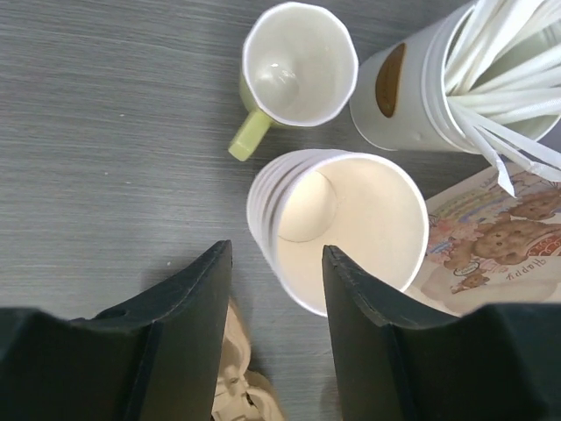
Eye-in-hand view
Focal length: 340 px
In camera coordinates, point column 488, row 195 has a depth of 34.8 cm.
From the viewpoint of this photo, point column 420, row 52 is 24.0 cm away.
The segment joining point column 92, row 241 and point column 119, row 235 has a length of 2.6 cm.
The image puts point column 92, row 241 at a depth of 33.9 cm.
